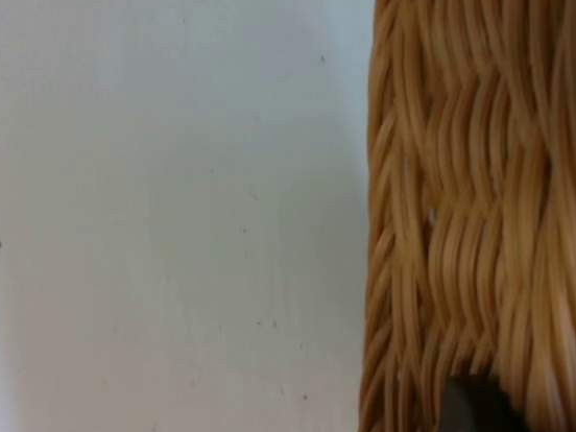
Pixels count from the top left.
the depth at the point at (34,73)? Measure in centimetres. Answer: Maybe 22.2 centimetres.
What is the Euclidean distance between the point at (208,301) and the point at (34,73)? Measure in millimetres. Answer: Somewhere around 100 millimetres.
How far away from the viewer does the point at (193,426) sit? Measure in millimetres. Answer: Estimated at 232 millimetres.
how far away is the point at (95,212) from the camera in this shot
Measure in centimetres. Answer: 22.5 centimetres.
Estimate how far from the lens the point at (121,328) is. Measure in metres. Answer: Somewhere near 0.225 metres.
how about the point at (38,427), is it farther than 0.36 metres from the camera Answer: no
